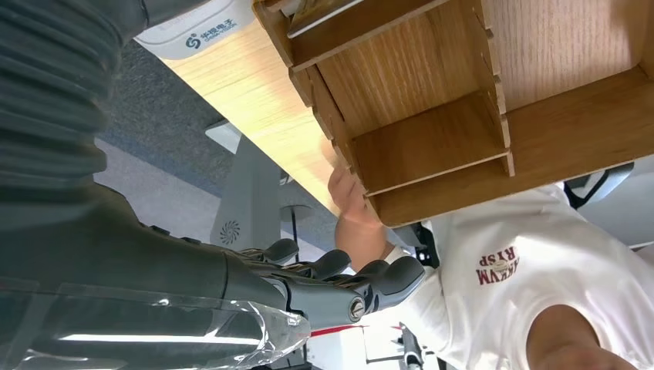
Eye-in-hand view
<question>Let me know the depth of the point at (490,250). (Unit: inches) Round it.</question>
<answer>The point at (490,250) sits about 27 inches away.</answer>
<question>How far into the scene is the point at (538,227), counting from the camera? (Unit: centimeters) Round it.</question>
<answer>Maybe 69 centimeters.</answer>
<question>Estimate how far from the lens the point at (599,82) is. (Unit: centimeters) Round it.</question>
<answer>Somewhere near 22 centimeters.</answer>
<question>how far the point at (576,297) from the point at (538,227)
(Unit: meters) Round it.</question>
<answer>My estimate is 0.14 meters.</answer>
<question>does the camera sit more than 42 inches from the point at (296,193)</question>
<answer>yes</answer>
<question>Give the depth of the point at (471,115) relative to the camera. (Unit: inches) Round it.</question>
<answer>9 inches, roughly.</answer>
